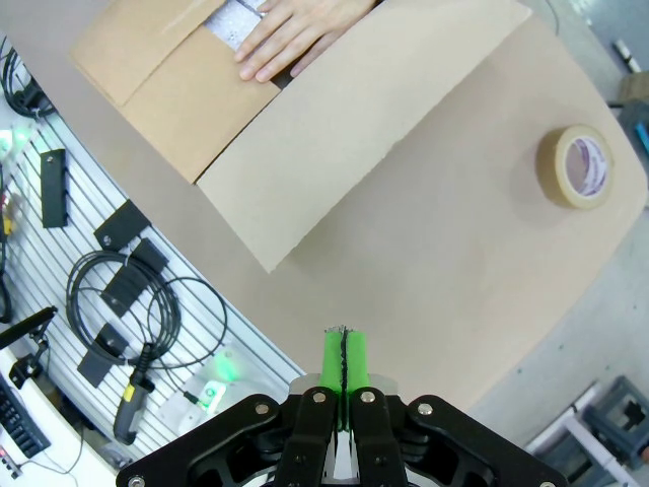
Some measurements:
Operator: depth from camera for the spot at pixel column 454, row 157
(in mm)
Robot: It's roughly 428 mm from the lens.
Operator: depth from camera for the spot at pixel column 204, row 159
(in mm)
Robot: It's roughly 327 mm from the lens.
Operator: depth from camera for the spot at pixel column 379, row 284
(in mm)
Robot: It's roughly 452 mm from the lens.
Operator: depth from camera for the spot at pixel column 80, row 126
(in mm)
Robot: It's roughly 409 mm from the lens.
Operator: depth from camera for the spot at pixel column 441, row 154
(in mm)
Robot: It's roughly 427 mm from the lens.
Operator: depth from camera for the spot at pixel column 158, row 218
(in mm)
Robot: It's roughly 434 mm from the lens.
